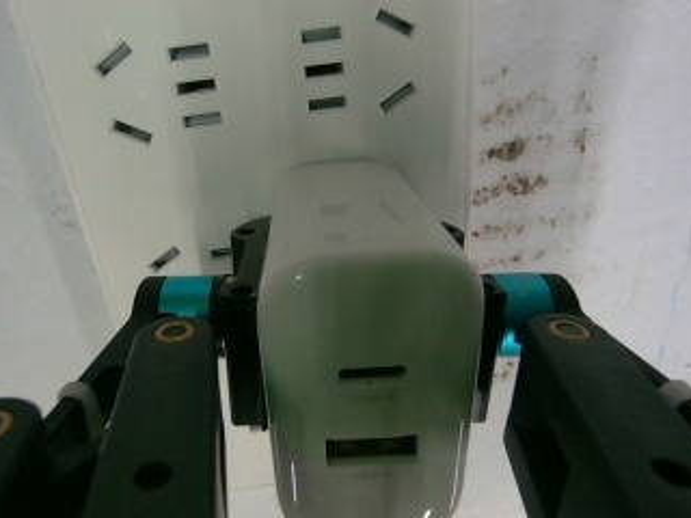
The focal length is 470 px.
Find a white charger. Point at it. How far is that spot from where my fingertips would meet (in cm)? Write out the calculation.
Where the fingertips would meet: pixel (334, 285), depth ≈ 11.2 cm
White charger: pixel (366, 357), depth ≈ 6.5 cm
Forward = object depth - fingertip depth = 6.5 - 11.2 = -4.7 cm
Right of the fingertips ≈ 0.1 cm
Down from the fingertips ≈ 0.7 cm
Total distance = sqrt(forward^2 + right^2 + down^2) = sqrt((-4.7)^2 + 0.1^2 + 0.7^2) = 4.8 cm
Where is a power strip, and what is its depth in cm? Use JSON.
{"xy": [262, 119], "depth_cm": 9.4}
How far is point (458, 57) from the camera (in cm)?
9.2
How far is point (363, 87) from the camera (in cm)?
9.3
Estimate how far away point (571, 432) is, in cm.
5.9
